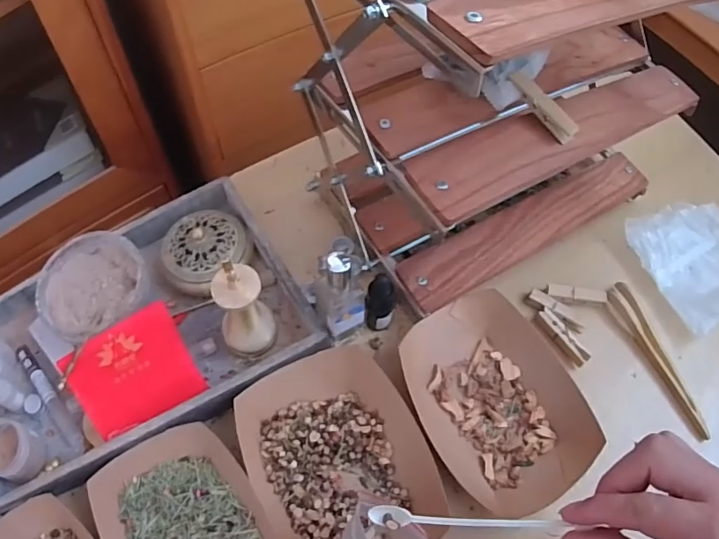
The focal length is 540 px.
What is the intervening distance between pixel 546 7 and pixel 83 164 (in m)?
0.63

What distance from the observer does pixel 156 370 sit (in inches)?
15.13

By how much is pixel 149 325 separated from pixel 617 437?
0.38 m

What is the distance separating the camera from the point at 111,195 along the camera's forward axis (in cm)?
67.5

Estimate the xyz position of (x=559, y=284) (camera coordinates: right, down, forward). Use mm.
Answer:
(180, 12, 464)

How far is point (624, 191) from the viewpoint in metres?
0.49

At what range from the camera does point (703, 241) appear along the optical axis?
0.49 metres

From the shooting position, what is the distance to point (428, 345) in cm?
42.6

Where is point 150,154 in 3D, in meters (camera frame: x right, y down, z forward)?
(-0.261, -0.149, 0.642)

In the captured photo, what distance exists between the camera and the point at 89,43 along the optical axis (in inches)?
19.49

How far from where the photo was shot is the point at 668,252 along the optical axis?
47.8 cm

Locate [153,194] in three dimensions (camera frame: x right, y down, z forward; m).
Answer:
(-0.289, -0.109, 0.728)

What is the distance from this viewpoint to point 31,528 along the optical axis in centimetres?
34.1

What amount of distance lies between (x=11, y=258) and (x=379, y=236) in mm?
526

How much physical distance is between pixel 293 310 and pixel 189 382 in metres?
0.10

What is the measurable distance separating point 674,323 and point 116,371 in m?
0.49

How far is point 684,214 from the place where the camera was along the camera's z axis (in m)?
0.51
